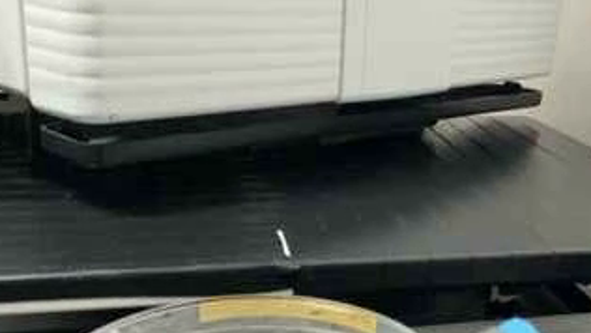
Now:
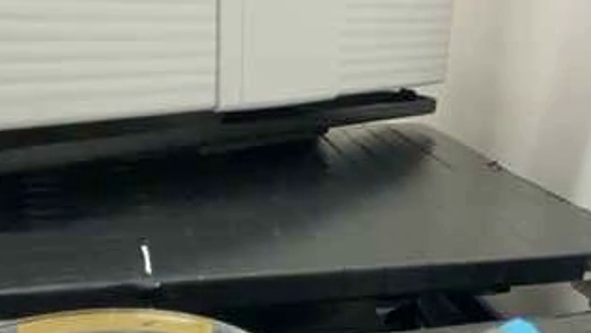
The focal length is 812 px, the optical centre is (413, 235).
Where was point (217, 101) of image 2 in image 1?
[339, 94]
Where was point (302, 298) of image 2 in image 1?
[430, 283]
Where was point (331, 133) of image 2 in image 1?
[439, 125]
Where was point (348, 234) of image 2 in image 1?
[469, 223]
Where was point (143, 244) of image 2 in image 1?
[278, 228]
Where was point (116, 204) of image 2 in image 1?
[247, 192]
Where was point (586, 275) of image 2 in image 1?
out of view
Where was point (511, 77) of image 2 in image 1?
out of view
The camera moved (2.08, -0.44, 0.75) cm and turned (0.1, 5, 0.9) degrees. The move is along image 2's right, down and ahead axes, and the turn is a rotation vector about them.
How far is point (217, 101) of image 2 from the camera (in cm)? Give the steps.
In image 1: (339, 94)
Lens distortion: small
Without the rotation = (339, 94) rotated by (-0.1, -5, -0.9) degrees = (265, 96)
Disparity in x = 265 − 217 = 48 px
Pixels from centre = 265 − 413 = -148 px
Depth = (focal length × move right − pixels from centre × move ahead) / disparity = (812 × 2.08 − (-148) × 0.75) / 48 = (1688.96 − (-111)) / 48 = 1799.96 / 48 = 37.5 cm
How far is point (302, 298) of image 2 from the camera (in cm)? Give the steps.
In image 1: (430, 283)
Lens distortion: small
Without the rotation = (430, 283) rotated by (-0.1, -5, -0.9) degrees = (360, 285)
Disparity in x = 360 − 302 = 58 px
Pixels from centre = 360 − 413 = -53 px
Depth = (focal length × move right − pixels from centre × move ahead) / disparity = (812 × 2.08 − (-53) × 0.75) / 58 = (1688.96 − (-39.75)) / 58 = 1728.71 / 58 = 29.8 cm
